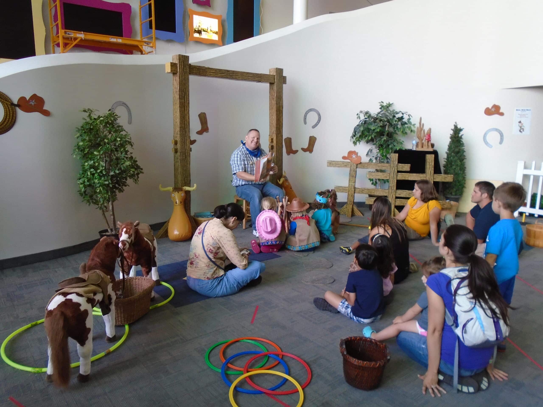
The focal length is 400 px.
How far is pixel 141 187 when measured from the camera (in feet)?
19.0

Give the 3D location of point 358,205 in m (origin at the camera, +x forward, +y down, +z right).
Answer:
(7.76, 0.04, 1.68)

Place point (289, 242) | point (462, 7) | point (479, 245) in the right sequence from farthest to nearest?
point (462, 7)
point (289, 242)
point (479, 245)

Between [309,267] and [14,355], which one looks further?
[309,267]

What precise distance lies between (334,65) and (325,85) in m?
0.39

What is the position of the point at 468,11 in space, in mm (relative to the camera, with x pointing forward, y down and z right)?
(6809, -3252, 3334)

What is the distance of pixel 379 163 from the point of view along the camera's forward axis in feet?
22.6

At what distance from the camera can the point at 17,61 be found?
172 inches

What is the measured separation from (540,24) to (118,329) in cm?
728

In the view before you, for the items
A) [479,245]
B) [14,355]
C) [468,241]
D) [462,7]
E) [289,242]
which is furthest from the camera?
[462,7]

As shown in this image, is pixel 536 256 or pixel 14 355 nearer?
pixel 14 355

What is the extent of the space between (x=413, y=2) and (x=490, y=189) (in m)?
4.46

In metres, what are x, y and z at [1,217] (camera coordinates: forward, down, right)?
(4.35, 0.15, -2.92)

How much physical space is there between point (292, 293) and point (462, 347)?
1748 millimetres

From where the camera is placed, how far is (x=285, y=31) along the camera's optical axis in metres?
7.18

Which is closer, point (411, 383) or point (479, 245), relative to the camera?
point (411, 383)

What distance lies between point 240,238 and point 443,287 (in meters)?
3.68

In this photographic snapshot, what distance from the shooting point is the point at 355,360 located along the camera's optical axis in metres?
2.33

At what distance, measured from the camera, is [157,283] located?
3979 millimetres

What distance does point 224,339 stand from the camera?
2986mm

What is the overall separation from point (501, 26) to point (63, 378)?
25.1 ft

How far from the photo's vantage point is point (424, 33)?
7.07m

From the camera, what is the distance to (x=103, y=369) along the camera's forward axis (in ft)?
8.59
